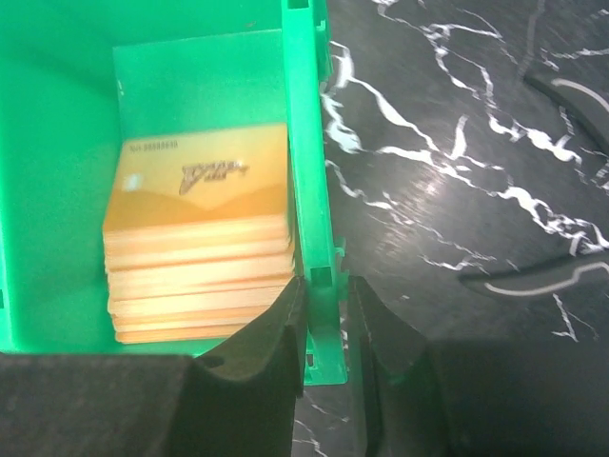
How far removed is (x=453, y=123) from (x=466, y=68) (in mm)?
30

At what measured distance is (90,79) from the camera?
0.636 ft

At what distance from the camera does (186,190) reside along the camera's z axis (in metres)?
0.19

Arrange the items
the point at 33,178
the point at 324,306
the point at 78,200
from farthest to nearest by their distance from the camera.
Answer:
1. the point at 78,200
2. the point at 33,178
3. the point at 324,306

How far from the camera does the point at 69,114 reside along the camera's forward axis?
0.18 meters

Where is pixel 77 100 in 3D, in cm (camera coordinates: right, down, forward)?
(-9.8, -5.5, 18.5)

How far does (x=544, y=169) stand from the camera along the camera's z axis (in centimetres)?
22.7

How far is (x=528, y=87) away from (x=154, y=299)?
8.70 inches

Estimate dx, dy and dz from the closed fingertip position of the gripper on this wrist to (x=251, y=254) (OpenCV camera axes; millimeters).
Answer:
(-25, -8, 30)

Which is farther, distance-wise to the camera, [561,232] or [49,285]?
[561,232]

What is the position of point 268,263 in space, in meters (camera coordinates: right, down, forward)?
(-0.015, 0.015, 0.178)

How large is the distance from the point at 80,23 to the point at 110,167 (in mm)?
63

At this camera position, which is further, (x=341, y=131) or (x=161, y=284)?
(x=341, y=131)

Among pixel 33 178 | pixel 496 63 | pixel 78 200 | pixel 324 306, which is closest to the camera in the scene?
pixel 324 306

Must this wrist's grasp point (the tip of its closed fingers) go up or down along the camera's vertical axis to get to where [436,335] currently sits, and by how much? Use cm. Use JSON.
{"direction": "down", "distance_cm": 4.7}

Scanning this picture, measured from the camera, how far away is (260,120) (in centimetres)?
21.0

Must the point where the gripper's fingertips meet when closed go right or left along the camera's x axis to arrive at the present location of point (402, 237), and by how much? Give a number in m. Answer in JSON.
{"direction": "right", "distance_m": 0.054}

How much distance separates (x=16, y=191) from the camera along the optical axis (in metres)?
0.15

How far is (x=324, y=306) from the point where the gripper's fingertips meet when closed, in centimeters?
1.3

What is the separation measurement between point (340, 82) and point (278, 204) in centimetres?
8.4

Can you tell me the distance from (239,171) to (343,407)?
0.16 metres

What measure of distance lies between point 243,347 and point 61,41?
16.5cm

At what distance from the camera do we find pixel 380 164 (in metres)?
0.23

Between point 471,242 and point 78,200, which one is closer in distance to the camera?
point 78,200

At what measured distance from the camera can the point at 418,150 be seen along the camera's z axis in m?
0.23

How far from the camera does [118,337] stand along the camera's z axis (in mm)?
188

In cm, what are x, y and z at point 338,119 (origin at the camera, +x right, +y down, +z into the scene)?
(1.9, -5.9, 22.4)
